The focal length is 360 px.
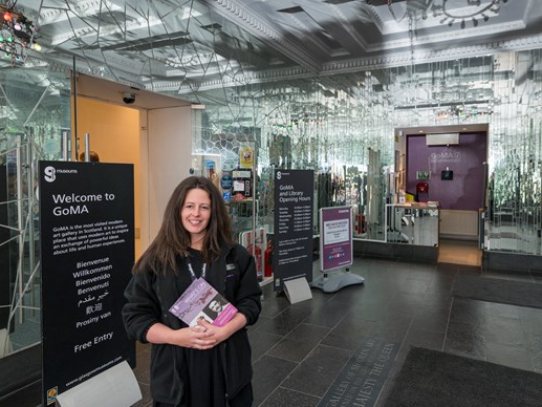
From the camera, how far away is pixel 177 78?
3.94 metres

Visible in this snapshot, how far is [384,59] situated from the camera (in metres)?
5.87

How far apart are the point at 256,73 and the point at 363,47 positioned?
189 cm

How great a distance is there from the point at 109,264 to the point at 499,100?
19.0 ft

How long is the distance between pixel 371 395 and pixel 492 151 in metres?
4.78

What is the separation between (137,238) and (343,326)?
5.14 meters

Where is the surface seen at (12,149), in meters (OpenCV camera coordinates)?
(-1.75, -0.38, 2.77)

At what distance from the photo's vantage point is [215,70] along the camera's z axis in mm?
4386

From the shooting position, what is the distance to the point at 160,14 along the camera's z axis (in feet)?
12.1

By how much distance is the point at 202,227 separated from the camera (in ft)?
4.68

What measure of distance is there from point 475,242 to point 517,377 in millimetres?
6135

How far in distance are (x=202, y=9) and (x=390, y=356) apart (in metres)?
4.04

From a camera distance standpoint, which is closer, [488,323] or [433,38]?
[488,323]

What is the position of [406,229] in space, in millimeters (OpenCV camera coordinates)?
(2433, 459, 6162)

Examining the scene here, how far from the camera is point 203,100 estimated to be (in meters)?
4.31

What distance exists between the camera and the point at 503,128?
525cm

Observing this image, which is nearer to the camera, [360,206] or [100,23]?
[100,23]

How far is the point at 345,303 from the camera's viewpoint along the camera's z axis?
13.3 ft

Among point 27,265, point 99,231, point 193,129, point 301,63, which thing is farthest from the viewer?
point 301,63

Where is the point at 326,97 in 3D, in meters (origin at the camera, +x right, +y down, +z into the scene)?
(1.04, -1.95, 6.45)

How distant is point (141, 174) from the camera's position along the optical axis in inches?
191

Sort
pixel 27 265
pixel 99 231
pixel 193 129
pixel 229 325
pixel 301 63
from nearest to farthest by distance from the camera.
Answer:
pixel 229 325 < pixel 99 231 < pixel 27 265 < pixel 193 129 < pixel 301 63

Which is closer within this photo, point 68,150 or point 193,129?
point 68,150
